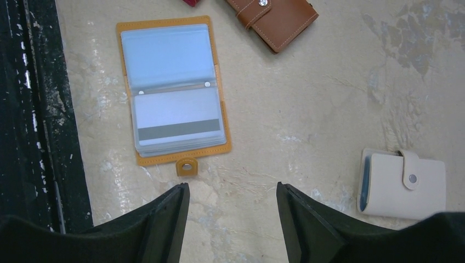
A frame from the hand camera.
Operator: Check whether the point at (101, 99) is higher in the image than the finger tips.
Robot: Yes.
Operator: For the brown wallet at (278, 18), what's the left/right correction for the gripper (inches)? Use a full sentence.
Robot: The lateral offset of the brown wallet at (278, 18) from the gripper fingertips is 2 inches right.
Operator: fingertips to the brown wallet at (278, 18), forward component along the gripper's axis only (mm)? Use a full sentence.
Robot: Projected onto the approach axis, the distance from the fingertips to the brown wallet at (278, 18) comes to 203 millimeters.
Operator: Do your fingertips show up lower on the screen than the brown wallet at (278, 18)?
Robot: Yes.
